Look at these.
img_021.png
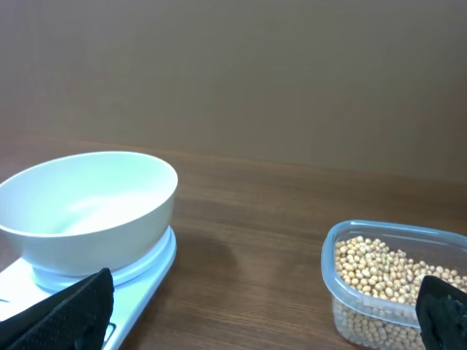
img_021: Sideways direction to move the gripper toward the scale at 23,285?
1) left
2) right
1
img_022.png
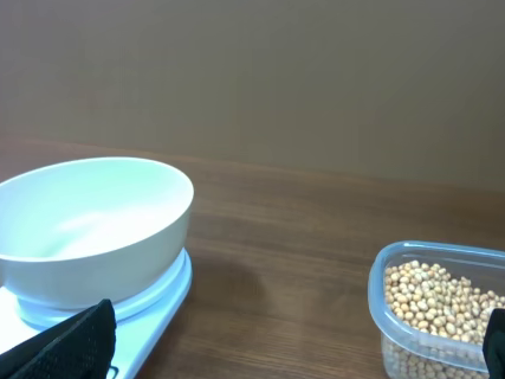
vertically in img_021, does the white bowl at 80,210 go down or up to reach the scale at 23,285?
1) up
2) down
2
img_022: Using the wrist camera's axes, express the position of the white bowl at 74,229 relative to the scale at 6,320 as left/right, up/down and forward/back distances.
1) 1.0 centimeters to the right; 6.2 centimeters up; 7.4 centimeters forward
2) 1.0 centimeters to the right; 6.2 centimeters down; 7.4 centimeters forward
1
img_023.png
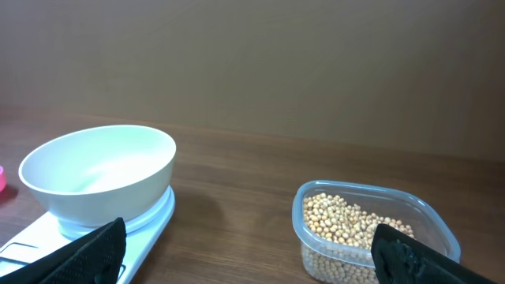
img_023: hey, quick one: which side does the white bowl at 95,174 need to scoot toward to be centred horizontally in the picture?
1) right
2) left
1
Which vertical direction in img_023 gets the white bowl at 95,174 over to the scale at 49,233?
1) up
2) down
2
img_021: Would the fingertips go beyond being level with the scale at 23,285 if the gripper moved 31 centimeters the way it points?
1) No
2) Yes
2
